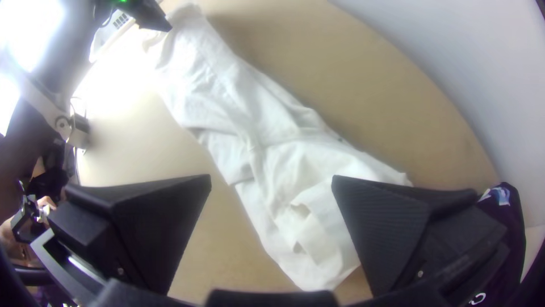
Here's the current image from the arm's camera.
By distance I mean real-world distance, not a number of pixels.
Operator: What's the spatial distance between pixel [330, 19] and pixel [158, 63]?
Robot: approximately 14.6in
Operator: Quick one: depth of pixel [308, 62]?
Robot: approximately 12.6in
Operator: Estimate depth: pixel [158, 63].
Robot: approximately 13.2in
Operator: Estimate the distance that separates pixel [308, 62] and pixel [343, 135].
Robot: approximately 5.5in
